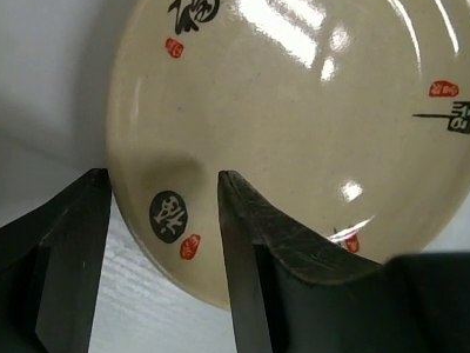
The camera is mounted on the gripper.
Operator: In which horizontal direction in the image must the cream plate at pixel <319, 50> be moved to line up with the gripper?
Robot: left
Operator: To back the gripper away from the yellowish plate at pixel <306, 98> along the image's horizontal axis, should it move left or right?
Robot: left
